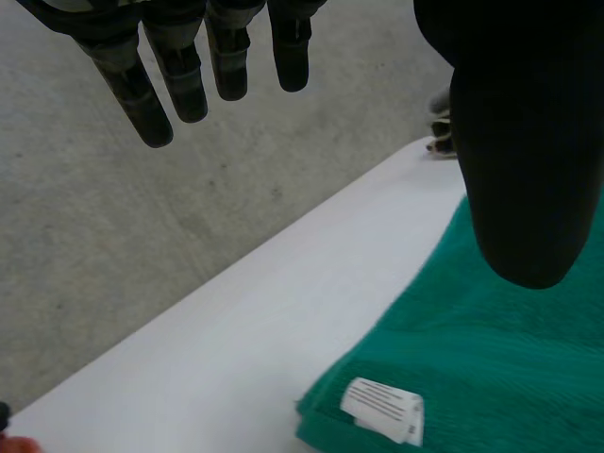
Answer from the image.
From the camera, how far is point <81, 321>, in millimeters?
About 573 millimeters.
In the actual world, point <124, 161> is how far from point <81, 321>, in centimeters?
About 26.2 centimeters.
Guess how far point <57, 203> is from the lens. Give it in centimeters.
About 55.6 centimeters.
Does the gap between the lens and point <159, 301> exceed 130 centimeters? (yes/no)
No.
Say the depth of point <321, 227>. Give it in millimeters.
About 650 millimeters.
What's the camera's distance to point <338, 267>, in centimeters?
About 46.2 centimeters.
